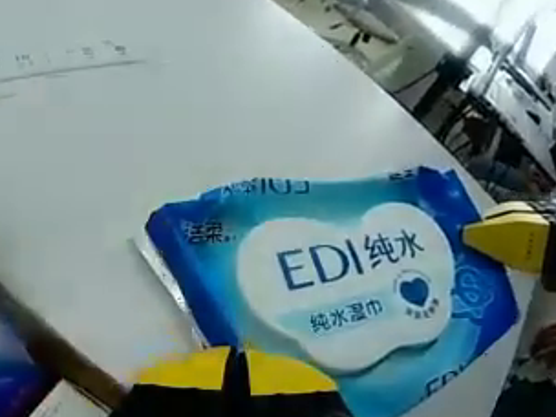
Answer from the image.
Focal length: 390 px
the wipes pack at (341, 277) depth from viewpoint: 15 centimeters.
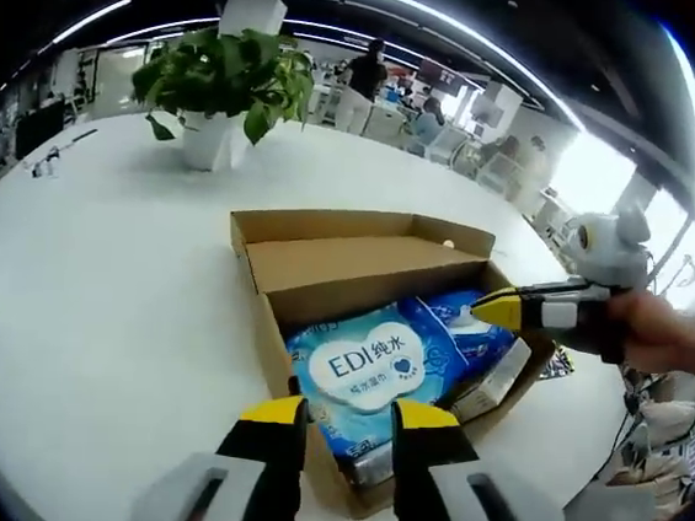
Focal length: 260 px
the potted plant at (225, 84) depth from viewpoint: 30 centimeters.
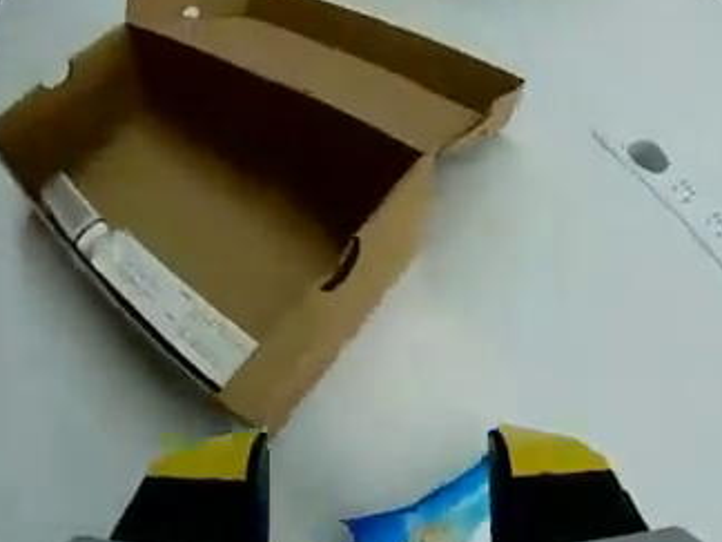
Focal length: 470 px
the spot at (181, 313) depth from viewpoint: 21 centimeters.
